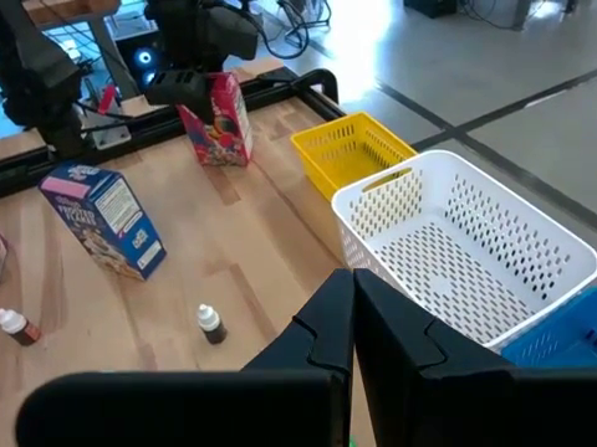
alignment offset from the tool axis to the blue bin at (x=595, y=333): 21.9 centimetres right, 15.2 centimetres down
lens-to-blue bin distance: 33.6 centimetres
